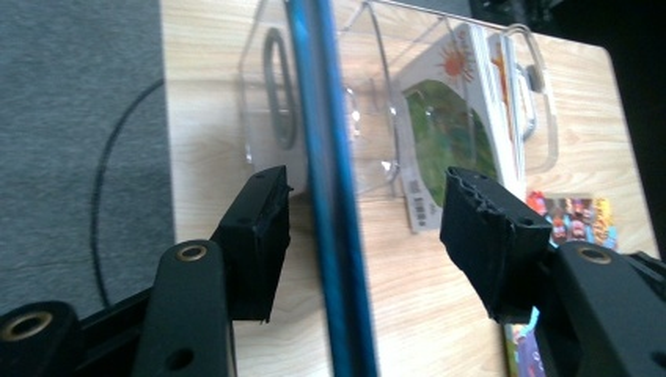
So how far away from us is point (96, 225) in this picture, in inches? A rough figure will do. about 32 in
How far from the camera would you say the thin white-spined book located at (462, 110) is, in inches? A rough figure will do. about 11 in
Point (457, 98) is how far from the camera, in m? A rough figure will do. about 0.29 m
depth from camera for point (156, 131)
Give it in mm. about 901 mm
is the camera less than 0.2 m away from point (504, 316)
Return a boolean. true
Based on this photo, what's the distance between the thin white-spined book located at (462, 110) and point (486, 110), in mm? about 23 mm
